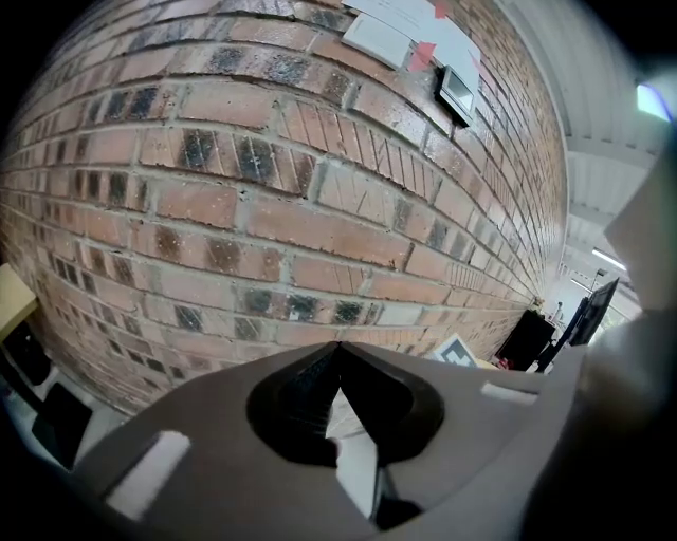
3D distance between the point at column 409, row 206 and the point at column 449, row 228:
109 mm
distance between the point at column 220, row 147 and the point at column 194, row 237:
110 mm
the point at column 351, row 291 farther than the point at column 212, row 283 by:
69 mm
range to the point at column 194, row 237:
154 mm
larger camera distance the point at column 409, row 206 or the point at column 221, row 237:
The point at column 409, row 206
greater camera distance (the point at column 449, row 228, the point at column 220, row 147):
The point at column 449, row 228
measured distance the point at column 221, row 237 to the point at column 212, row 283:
69 mm
